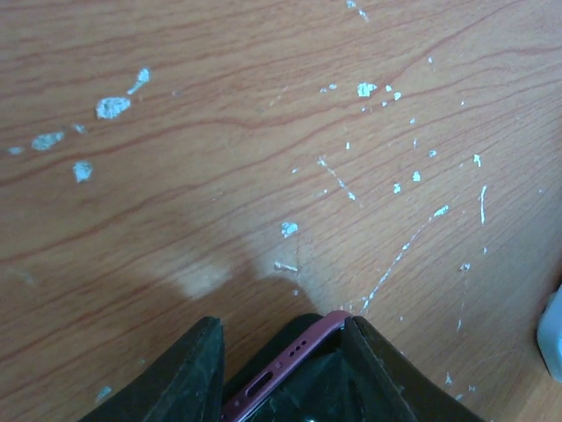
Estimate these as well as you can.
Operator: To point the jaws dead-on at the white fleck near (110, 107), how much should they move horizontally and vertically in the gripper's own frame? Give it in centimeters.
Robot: 4.0 cm left, 6.0 cm up
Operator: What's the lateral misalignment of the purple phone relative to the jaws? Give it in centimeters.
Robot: 1.1 cm left
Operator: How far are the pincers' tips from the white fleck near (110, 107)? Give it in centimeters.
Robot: approx. 7.3 cm
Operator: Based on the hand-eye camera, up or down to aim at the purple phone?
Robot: down
